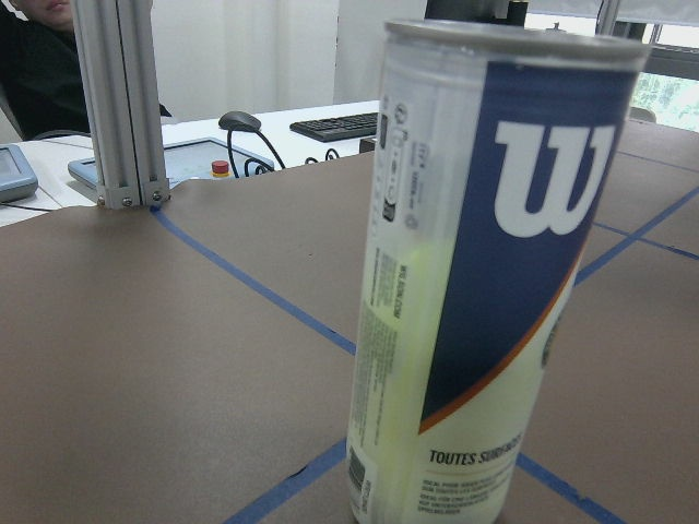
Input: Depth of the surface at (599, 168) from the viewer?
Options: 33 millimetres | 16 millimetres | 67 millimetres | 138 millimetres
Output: 138 millimetres
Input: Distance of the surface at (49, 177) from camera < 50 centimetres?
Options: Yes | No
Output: No
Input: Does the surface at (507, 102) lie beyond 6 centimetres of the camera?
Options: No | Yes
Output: Yes
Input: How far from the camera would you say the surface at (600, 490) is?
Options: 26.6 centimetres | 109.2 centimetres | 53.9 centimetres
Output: 26.6 centimetres
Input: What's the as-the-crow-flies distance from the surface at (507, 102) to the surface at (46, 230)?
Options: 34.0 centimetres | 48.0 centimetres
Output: 48.0 centimetres
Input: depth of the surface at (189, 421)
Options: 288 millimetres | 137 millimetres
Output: 288 millimetres
